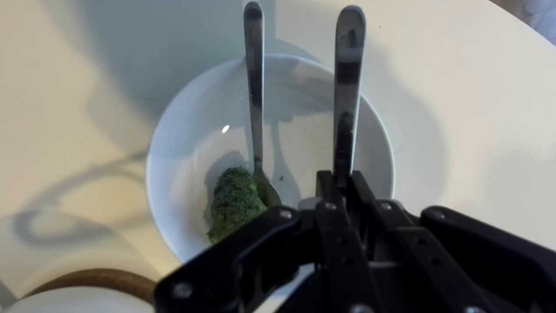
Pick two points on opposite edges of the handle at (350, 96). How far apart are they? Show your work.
Actual size ≈ 1.2 cm
Edge pixels: (334, 95), (359, 97)
Size in pixels = √((359 − 334)² + (97 − 95)²) = 25 px
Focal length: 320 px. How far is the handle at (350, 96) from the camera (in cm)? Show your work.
Depth = focal length × actual size ÷ size in pixels = 320 × 1.2 ÷ 25 = 15.4 cm
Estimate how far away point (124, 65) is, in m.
0.268
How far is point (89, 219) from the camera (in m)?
0.279
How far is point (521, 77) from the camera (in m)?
0.293
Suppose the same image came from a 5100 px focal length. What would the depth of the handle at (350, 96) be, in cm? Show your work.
Depth = focal length × actual size ÷ size in pixels = 5100 × 1.2 ÷ 25 = 244.8 cm
